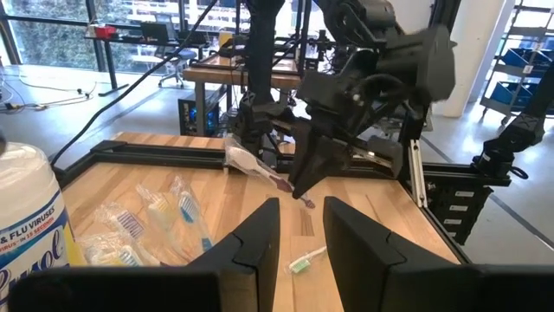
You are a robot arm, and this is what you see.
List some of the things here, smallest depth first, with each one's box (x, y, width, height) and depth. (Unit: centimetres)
- white wipes canister: [0, 143, 83, 169], 21.9 cm
- wooden workbench: [63, 133, 394, 179], 56.3 cm
- wooden workbench: [183, 55, 118, 81], 185.2 cm
- metal shelving rack: [480, 0, 74, 125], 346.3 cm
- blue storage bin: [502, 49, 50, 29], 354.5 cm
- blue storage bin: [491, 81, 45, 27], 364.5 cm
- computer monitor: [140, 22, 36, 21], 371.1 cm
- black desk: [85, 36, 123, 61], 397.1 cm

